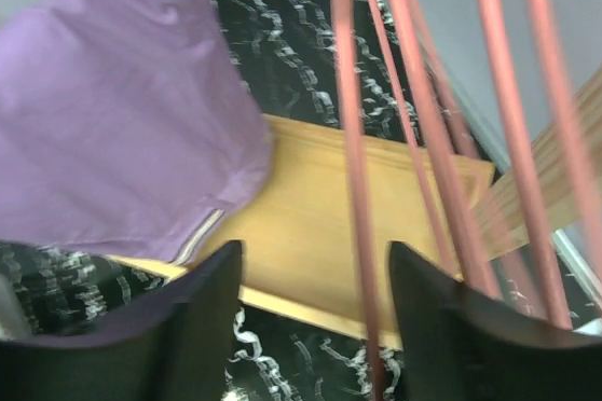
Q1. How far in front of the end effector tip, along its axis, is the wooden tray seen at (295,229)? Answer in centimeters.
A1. 24.5 centimeters

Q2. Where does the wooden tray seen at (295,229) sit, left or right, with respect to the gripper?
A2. left

